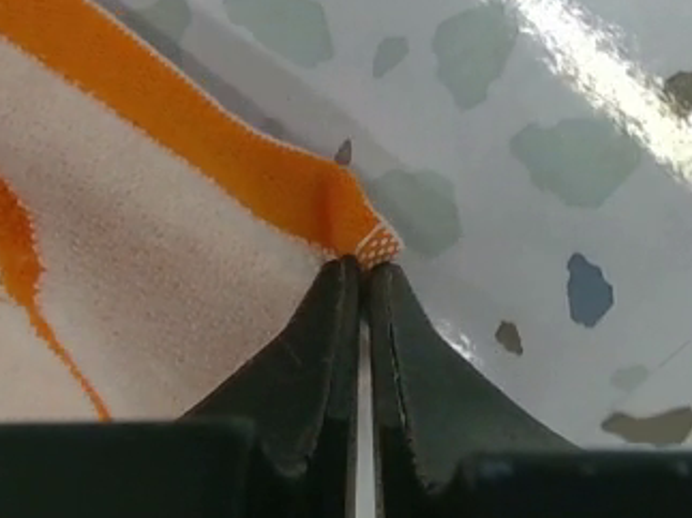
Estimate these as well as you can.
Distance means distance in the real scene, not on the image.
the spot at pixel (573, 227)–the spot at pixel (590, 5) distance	4.2 centimetres
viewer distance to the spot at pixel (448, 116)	15.3 centimetres
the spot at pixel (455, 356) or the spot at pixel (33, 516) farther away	the spot at pixel (455, 356)
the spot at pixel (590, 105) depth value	15.2 centimetres
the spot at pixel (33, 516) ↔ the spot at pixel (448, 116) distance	12.9 centimetres
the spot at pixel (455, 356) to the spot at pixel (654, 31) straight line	8.1 centimetres
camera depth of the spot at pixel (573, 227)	16.1 centimetres
